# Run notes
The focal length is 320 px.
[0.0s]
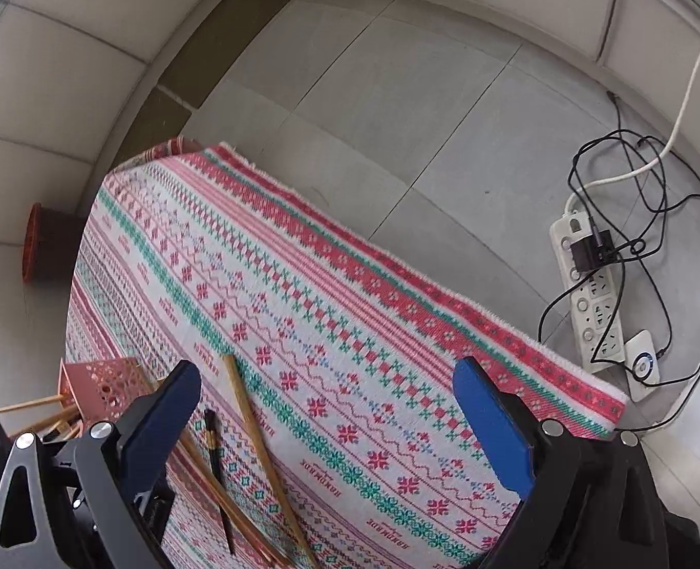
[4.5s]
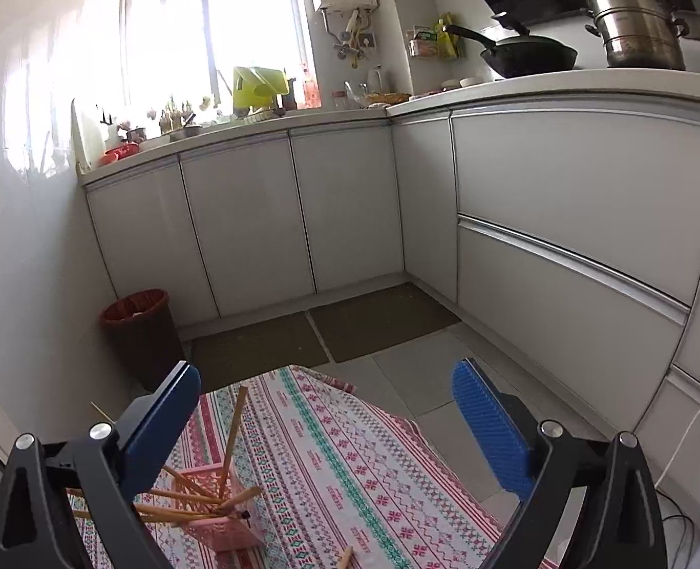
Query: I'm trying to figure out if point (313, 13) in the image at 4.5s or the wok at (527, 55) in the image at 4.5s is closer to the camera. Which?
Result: the wok at (527, 55) in the image at 4.5s
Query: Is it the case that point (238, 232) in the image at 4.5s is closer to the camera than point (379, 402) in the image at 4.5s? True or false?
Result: false
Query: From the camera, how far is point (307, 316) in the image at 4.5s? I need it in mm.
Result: 1280 millimeters
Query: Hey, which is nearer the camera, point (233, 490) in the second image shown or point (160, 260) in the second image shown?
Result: point (233, 490) in the second image shown
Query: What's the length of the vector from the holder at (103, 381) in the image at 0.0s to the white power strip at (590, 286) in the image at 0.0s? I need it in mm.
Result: 589 millimeters
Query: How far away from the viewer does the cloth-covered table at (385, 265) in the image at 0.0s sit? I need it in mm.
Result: 222 millimeters
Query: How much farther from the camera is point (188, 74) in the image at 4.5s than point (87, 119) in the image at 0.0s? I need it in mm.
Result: 614 millimeters
